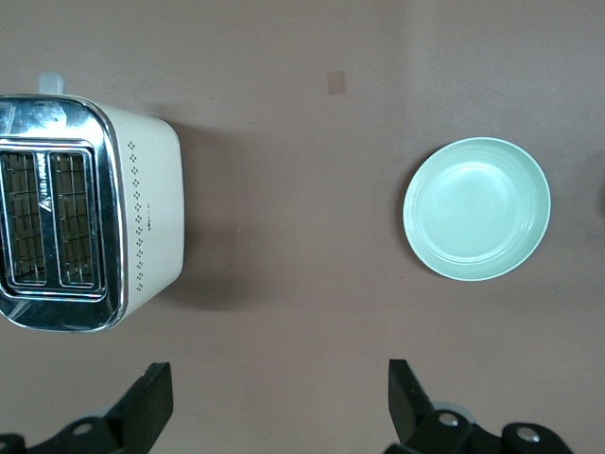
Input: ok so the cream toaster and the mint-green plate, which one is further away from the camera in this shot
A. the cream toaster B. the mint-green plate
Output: B
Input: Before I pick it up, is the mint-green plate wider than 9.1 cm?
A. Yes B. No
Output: A
